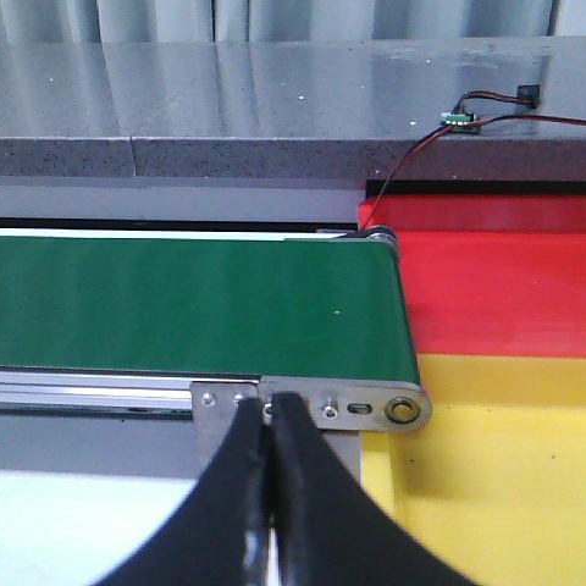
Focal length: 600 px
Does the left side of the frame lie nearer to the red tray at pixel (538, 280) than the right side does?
No.
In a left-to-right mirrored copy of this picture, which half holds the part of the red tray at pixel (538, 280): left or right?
Left.
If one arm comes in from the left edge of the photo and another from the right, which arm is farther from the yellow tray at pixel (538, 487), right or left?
Left.
